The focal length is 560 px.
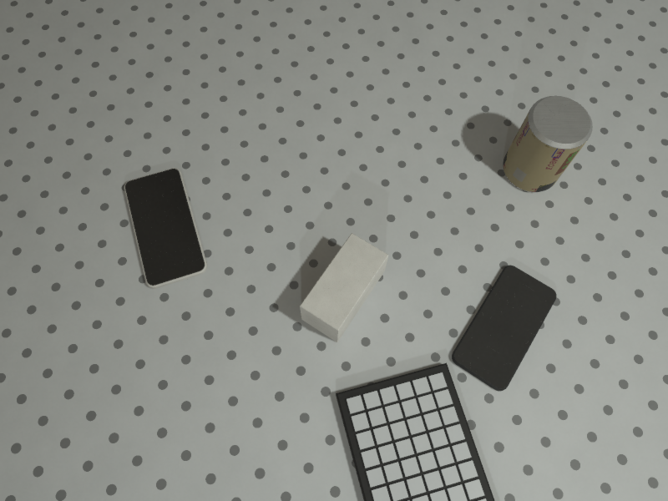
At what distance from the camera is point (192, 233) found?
0.69 meters

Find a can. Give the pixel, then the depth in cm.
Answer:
[547,143], 63.2 cm

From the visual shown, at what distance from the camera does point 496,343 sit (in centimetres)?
64.2

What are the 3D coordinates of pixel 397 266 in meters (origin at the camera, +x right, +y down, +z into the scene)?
(0.078, 0.020, 0.686)

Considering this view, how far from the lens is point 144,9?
0.84m

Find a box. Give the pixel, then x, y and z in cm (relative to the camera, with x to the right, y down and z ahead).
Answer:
[343, 287], at (1.1, 4.1, 61.6)

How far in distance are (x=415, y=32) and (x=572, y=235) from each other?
0.38 metres

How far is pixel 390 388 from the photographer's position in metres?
0.61

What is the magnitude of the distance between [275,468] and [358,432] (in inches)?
3.79

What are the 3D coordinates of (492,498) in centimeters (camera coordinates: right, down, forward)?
(16.3, 25.6, 57.3)

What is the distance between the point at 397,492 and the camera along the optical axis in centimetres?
57.2

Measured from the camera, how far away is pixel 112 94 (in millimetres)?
783

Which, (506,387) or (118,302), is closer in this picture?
(506,387)

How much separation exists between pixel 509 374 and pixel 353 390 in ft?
0.58

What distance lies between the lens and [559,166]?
0.67m

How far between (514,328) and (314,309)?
0.24 meters

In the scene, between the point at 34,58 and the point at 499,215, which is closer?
the point at 499,215

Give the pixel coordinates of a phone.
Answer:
(164, 228)

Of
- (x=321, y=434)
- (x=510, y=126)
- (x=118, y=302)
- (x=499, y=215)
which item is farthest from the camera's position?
(x=510, y=126)

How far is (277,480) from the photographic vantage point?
1.938 feet
